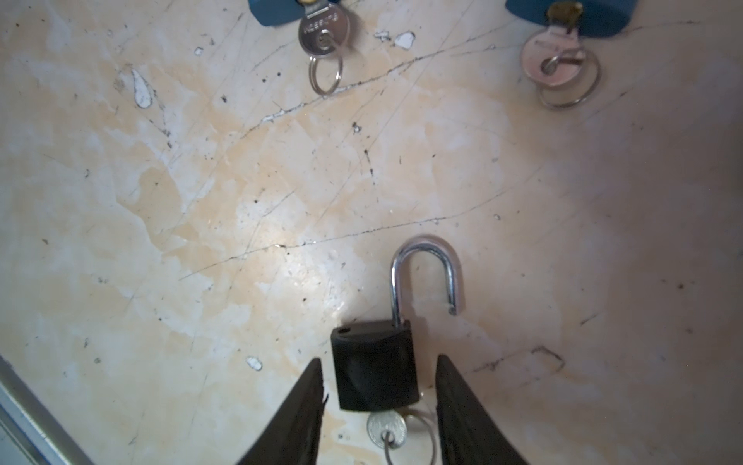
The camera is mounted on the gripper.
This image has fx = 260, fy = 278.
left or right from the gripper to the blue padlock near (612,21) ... Right.
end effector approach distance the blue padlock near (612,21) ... 38 millimeters.
